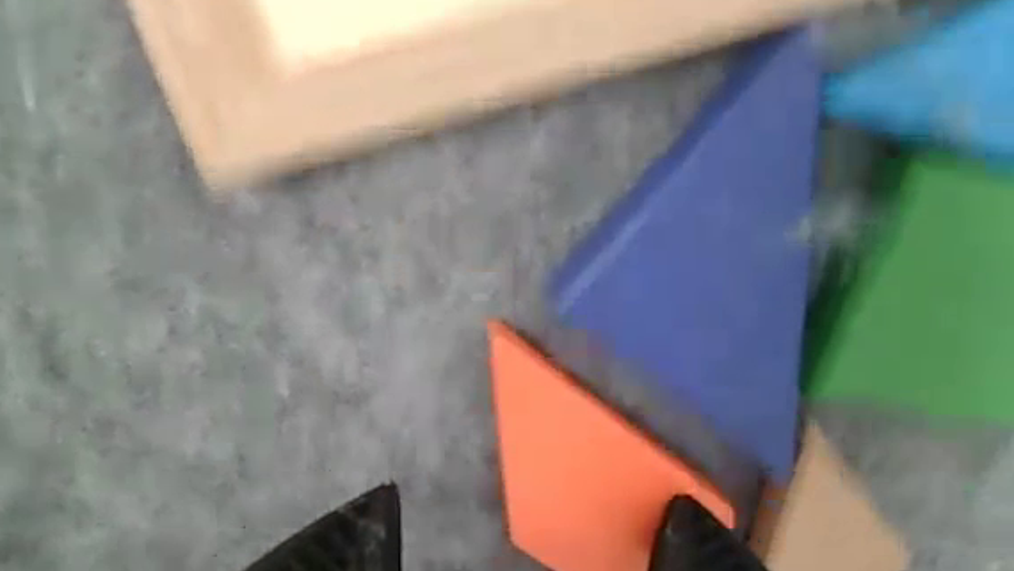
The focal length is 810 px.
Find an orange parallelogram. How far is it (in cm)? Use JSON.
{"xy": [589, 482], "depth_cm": 12.0}
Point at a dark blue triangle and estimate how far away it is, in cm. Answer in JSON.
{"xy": [687, 280], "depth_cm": 10.8}
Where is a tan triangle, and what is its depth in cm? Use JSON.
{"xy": [822, 538], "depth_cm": 12.9}
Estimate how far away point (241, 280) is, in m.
0.112
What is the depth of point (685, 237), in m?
0.105
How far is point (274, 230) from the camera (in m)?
0.109
